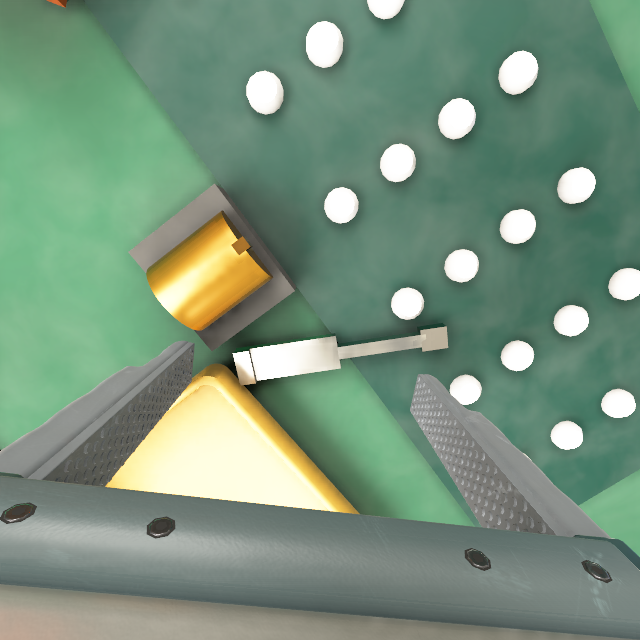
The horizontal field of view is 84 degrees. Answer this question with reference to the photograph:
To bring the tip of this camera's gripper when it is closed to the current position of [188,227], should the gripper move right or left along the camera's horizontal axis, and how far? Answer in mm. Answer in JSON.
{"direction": "left", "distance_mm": 62}

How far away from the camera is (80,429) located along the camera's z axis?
0.10 meters

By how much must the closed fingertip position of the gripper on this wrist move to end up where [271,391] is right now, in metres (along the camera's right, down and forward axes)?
(-0.025, 0.015, 0.033)

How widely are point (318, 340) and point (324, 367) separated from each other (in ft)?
0.06

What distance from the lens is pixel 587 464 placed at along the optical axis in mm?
255

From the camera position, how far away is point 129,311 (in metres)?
0.22

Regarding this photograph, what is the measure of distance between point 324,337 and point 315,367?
2.1 cm

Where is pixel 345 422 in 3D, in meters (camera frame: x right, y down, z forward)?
(0.018, 0.071, 0.245)

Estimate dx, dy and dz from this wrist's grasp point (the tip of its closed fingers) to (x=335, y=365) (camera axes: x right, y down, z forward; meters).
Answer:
(0.018, -0.004, 0.020)

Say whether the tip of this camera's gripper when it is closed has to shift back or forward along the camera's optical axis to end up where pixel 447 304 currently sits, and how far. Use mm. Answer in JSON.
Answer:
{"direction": "forward", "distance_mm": 20}

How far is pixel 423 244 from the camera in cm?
21.6

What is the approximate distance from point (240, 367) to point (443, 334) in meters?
0.13

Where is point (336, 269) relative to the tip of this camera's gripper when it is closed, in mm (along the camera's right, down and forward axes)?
(18, -65, 12)

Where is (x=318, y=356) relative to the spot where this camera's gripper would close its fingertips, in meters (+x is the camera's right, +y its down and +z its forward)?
(0.007, -0.010, 0.019)

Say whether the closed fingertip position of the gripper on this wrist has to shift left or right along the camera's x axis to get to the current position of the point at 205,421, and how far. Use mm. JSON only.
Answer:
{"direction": "left", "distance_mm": 69}

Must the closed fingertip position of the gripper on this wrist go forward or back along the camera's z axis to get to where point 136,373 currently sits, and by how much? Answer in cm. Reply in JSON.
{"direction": "back", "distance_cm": 6.0}

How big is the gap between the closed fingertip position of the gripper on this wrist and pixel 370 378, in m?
0.05

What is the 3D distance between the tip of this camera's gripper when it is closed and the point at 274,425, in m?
0.05

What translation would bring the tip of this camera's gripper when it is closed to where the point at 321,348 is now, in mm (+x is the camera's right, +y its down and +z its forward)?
(9, -16, 18)

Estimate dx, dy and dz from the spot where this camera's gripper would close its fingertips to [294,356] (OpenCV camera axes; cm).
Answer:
(-0.8, -1.0, 1.9)
